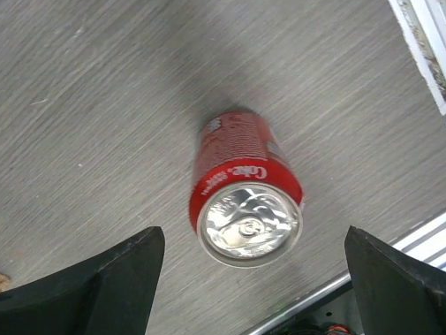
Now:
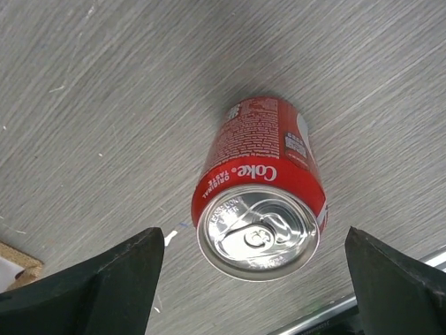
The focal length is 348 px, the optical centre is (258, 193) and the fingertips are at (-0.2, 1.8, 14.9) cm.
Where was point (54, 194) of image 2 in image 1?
[28, 206]
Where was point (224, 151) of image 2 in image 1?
[217, 155]
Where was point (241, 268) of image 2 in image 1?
[233, 258]
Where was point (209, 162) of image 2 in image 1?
[203, 165]
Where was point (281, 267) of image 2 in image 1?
[268, 253]
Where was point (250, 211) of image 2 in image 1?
[243, 205]
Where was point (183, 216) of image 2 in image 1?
[160, 223]
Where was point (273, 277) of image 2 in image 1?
[262, 263]
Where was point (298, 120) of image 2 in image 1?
[271, 131]
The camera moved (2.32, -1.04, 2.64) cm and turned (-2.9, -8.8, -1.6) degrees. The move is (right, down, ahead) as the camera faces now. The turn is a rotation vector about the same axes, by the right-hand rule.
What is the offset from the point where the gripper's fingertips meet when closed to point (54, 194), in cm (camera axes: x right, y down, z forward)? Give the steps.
Match in image 1: (28, 206)
Lens distortion: small
Corrected for the turn = (28, 206) rotated by (2.9, 8.8, 1.6) degrees = (98, 183)
Disparity in x = 98 - 54 = 44 px
Pixels from centre = 98 - 258 = -160 px
Depth = (focal length × move right - pixels from centre × move ahead) / disparity = (348 × 2.32 - (-160) × 2.64) / 44 = (807.36 - (-422.4)) / 44 = 1229.76 / 44 = 27.9 cm
Right of the camera ≈ -16.5 cm
Down from the camera ≈ 0.1 cm
From the fingertips = (right, down, depth) - fingertips = (-16.5, 0.1, 27.9) - (-0.2, 1.8, 14.9) = (-16.3, -1.7, 13.0) cm
Between the fingers? no
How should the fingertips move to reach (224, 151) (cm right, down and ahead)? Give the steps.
Match in image 1: (217, 155)
Lens distortion: small
Corrected for the turn = (217, 155) rotated by (2.9, 8.8, 1.6) degrees = (272, 137)
Disparity in x = 272 - 224 = 48 px
Pixels from centre = 272 - 258 = 14 px
Depth = (focal length × move right - pixels from centre × move ahead) / disparity = (348 × 2.32 - 14 × 2.64) / 48 = (807.36 - 36.96) / 48 = 770.4 / 48 = 16.1 cm
Right of the camera = (x - centre x) × depth / focal length = (224 - 258) × 16.1 / 348 = -1.6 cm
Down from the camera = (y - centre y) × depth / focal length = (151 - 193) × 16.1 / 348 = -1.9 cm
From the fingertips = (right, down, depth) - fingertips = (-1.6, -1.9, 16.1) - (-0.2, 1.8, 14.9) = (-1.4, -3.7, 1.2) cm
Between the fingers? no
